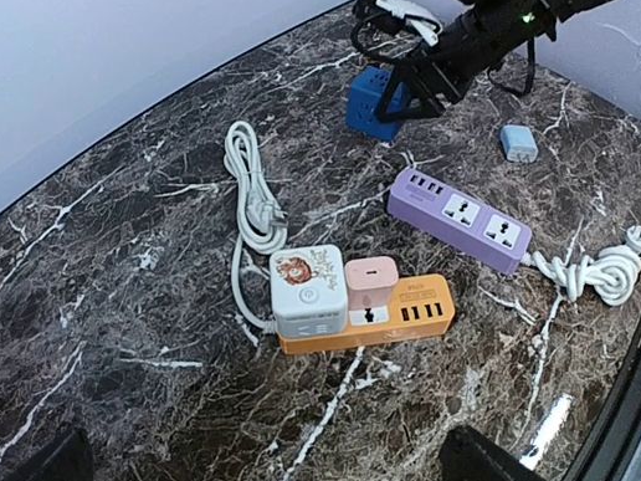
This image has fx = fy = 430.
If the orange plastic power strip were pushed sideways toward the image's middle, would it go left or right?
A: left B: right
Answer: A
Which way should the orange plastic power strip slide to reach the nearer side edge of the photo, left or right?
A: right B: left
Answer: A
